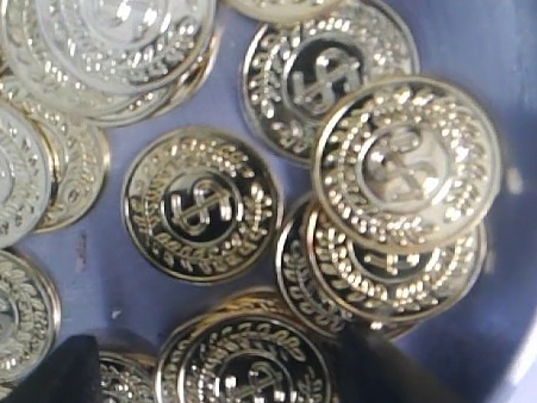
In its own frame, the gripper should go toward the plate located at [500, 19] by 51 mm right and 69 mm up.
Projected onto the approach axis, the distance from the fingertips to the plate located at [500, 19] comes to 11 mm.
